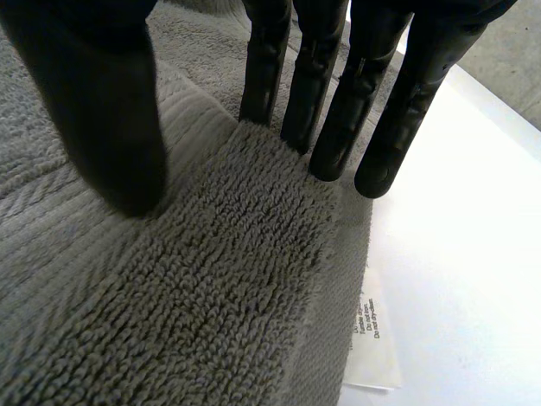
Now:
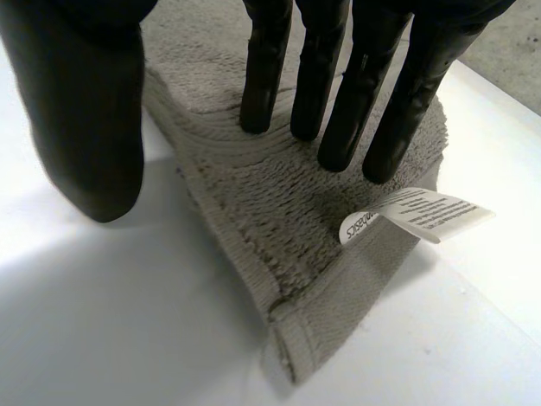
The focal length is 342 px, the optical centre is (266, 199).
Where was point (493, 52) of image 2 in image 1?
out of view
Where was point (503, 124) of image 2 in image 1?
out of view
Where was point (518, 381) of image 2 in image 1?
out of view
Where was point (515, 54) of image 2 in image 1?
out of view
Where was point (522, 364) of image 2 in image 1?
out of view
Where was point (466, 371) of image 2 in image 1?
out of view
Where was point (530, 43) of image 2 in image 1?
out of view
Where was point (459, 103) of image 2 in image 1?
out of view
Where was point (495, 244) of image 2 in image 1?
out of view
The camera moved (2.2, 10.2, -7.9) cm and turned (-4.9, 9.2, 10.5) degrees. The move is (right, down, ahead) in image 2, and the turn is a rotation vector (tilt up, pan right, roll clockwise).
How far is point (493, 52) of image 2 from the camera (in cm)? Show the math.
Same point in image 1: out of view, so can't triangulate
Depth by eye ≈ 55.4 cm
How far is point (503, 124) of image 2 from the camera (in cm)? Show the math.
Same point in image 1: out of view, so can't triangulate
Depth by eye ≈ 39.6 cm
